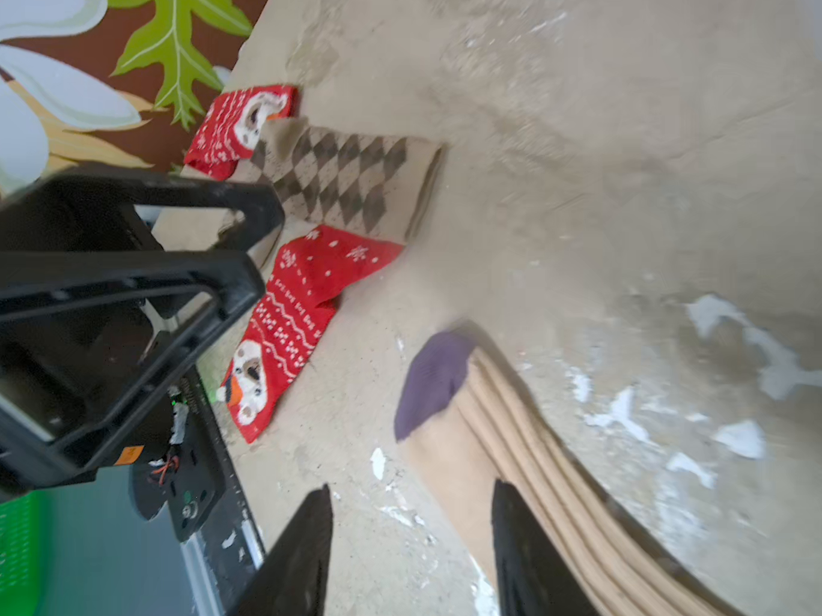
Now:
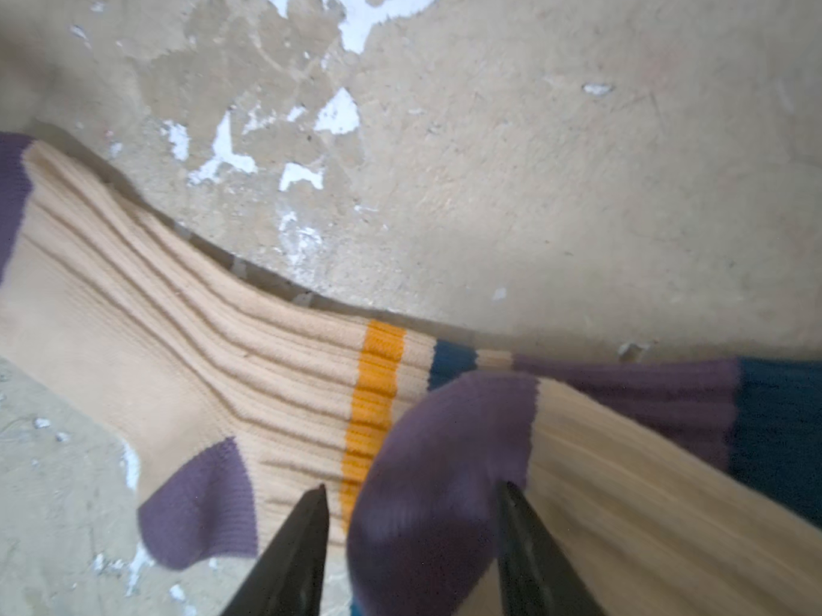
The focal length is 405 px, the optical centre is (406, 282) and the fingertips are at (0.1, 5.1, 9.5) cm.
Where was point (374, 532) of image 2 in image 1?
out of view
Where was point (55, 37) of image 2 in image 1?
[495, 269]
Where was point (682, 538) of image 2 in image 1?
out of view
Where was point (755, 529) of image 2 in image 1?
out of view
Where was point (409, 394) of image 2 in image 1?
out of view
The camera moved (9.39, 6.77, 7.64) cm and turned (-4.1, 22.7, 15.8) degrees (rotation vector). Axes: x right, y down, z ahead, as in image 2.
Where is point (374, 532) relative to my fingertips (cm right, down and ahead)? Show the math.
Match in image 1: out of view, so can't triangulate
Depth ≈ 9.4 cm
Right of the camera ≈ -0.8 cm
Down from the camera ≈ 5.4 cm
From the fingertips = (right, down, depth) − fingertips = (-0.8, 5.4, 9.4) − (0.1, 5.1, 9.5) = (-0.9, 0.3, -0.1) cm
Between the fingers? yes
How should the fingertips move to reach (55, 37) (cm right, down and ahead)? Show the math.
Match in image 1: (495, 269)
Lens distortion: small
Without the rotation = (495, 269) rotated by (4.1, -22.7, -15.8) degrees = (323, 238)
Disparity in x = 323 − 55 = 268 px
Pixels from centre = 323 − 406 = -83 px
Depth = (focal length × move right − pixels from centre × move ahead) ÷ disparity = (405 × 9.39 − (-83) × 7.64) ÷ 268 = (3802.95 − (-634.12)) ÷ 268 = 4437.07 ÷ 268 = 16.6 cm
Right of the camera ≈ -14.5 cm
Down from the camera ≈ -9.4 cm
From the fingertips = (right, down, depth) − fingertips = (-14.5, -9.4, 16.6) − (0.1, 5.1, 9.5) = (-14.6, -14.5, 7.1) cm
Between the fingers? no
